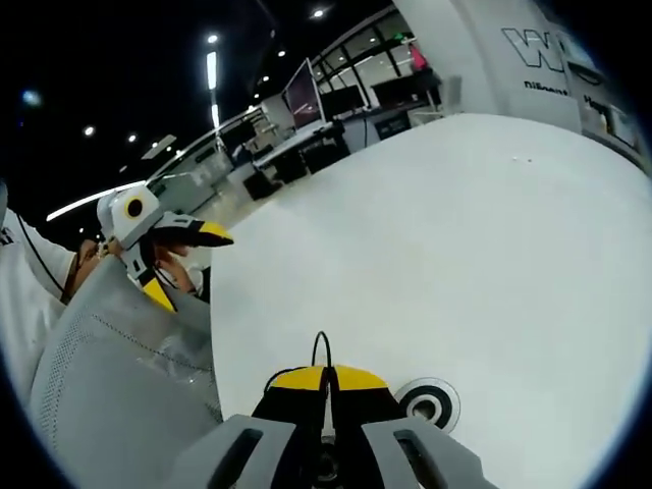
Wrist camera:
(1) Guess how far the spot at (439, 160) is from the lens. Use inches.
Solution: Looks like 14.1 in.
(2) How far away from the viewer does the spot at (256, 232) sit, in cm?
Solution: It's roughly 41.7 cm from the lens.
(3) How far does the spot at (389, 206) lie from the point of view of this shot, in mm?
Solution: Its depth is about 292 mm.
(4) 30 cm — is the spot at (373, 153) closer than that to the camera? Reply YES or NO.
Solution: NO
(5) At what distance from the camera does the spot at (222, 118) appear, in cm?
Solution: The depth is 395.4 cm.
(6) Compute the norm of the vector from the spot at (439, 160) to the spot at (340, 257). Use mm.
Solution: Approximately 304 mm.
